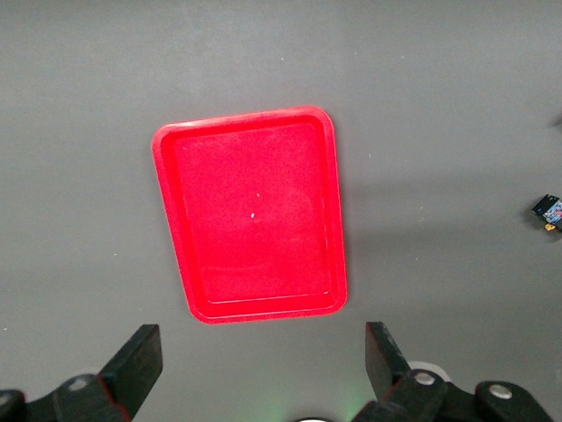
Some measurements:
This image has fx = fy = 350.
How far back from the lens is the red tray located at 252,214? Reply in plain English. Answer: 562 mm or so.
Which object, the surface at 248,361 or the surface at 95,88, has more distance to the camera? Reply in plain English. Answer: The surface at 248,361 is more distant.
Estimate the extra distance from the camera to the surface at 68,375 compared with the surface at 174,132. Reply in plain English. Answer: by 168 mm
How far apart, point to point, are the surface at 447,18 and the red tray located at 252,214? Reply in plain English. Answer: Just about 391 mm.
What is the depth value of the surface at 394,90? Reply in plain English. Answer: I'd estimate 498 mm.
